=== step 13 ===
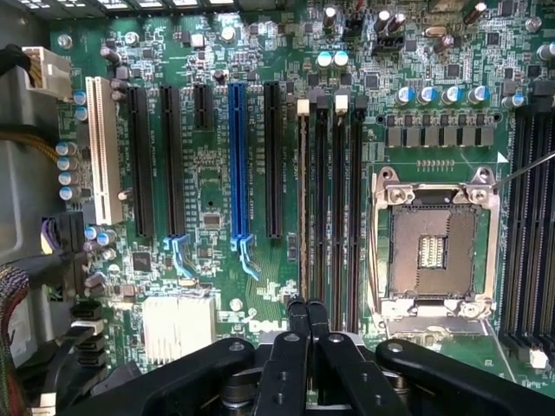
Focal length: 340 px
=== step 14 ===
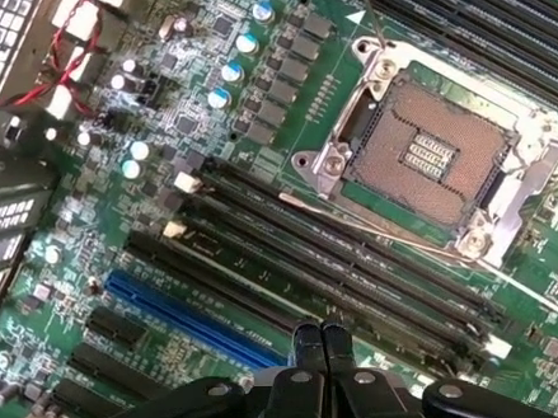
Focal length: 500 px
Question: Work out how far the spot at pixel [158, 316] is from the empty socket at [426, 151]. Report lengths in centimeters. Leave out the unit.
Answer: 13.9

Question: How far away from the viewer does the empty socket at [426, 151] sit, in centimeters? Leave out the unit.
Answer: 21.5

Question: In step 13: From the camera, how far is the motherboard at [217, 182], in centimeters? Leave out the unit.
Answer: 21.0

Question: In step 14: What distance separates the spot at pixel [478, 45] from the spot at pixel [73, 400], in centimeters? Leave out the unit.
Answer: 24.1

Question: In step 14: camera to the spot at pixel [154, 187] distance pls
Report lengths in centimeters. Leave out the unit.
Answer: 22.7

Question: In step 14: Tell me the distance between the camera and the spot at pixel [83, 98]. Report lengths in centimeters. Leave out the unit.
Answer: 22.1

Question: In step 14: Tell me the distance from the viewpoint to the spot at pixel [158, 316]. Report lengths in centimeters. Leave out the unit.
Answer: 22.6

